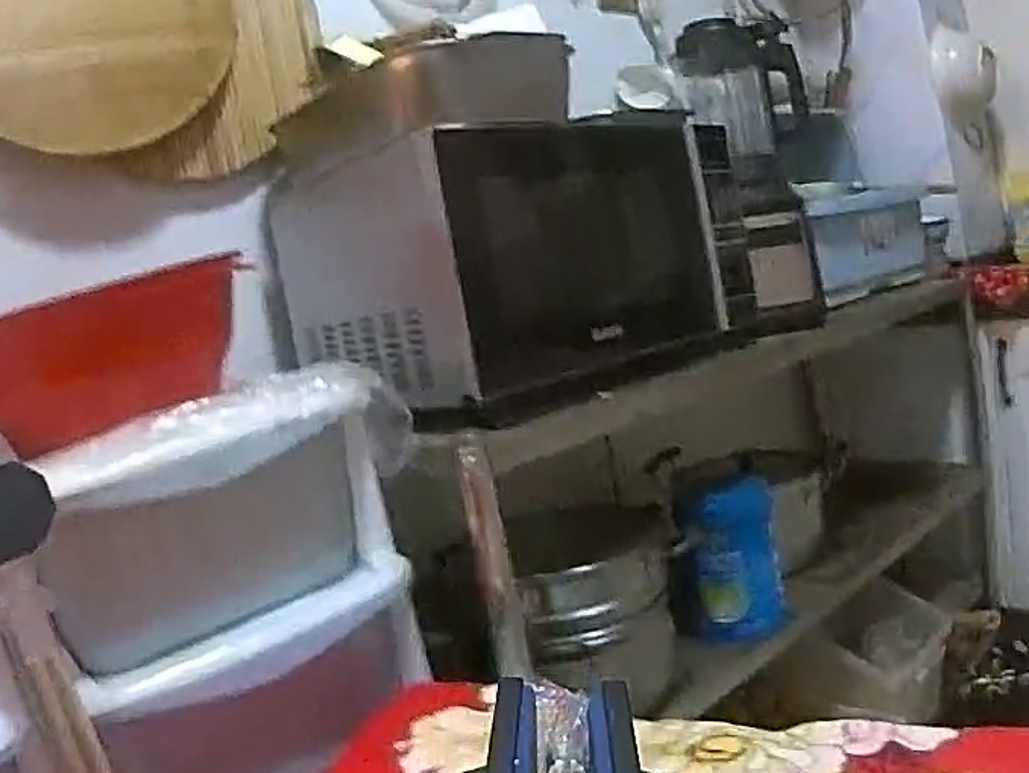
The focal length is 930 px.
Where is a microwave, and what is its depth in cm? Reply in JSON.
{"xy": [504, 268], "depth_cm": 86.0}
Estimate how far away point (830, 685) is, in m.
1.32
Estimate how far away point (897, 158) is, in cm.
182.3
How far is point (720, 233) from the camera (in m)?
1.10
